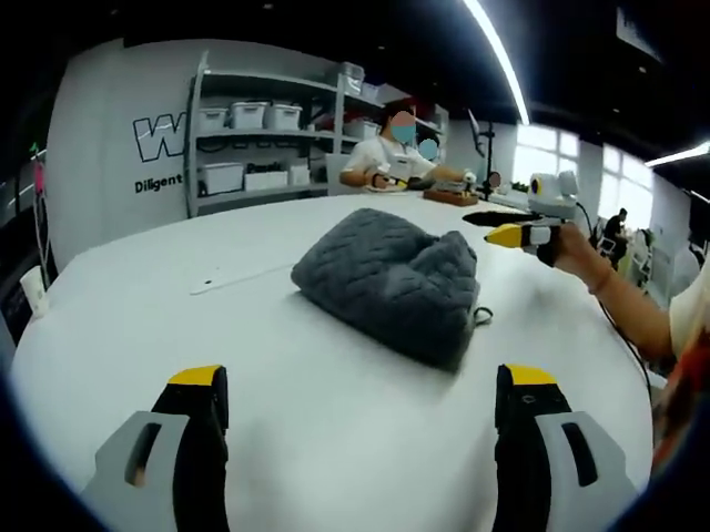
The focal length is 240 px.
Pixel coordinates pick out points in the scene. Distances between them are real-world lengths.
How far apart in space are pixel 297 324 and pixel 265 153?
272.7 cm

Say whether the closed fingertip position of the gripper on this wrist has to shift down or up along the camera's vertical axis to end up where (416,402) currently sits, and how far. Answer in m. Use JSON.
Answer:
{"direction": "down", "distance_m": 0.050}

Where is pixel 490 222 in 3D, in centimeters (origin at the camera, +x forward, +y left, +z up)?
(35.5, -22.5, 7.4)

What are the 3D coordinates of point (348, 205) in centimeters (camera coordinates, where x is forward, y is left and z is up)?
(91.8, 4.3, 23.9)

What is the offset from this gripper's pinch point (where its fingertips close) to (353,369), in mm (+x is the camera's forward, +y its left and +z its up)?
(54, 3, -34)

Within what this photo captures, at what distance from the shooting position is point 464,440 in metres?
0.11

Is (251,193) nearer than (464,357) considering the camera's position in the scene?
No

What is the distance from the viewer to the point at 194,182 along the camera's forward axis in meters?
1.42

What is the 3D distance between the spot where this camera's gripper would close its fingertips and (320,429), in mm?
61

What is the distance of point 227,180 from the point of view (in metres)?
1.83

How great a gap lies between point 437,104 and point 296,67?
3482mm

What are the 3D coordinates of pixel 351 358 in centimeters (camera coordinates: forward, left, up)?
(19.0, 0.7, -7.9)

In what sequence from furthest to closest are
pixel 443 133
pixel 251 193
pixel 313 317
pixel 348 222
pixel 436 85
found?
pixel 443 133 > pixel 436 85 > pixel 251 193 > pixel 348 222 > pixel 313 317

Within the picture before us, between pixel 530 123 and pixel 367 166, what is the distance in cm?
556.2

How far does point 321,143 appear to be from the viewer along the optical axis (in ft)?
9.22

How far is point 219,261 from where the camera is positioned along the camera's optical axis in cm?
36.4

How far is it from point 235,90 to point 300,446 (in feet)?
9.02

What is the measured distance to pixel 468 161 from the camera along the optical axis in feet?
16.21

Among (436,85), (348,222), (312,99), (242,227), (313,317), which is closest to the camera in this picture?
(313,317)

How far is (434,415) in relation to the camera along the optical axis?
0.14 metres

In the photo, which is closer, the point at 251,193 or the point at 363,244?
the point at 363,244

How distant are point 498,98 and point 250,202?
5129 mm

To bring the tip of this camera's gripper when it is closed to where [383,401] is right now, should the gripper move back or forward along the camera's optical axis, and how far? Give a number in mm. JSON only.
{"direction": "forward", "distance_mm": 25}

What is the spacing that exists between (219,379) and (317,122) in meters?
3.29

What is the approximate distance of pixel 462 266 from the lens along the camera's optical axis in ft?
0.67

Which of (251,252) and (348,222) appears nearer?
(348,222)

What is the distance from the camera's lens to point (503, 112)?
4113mm
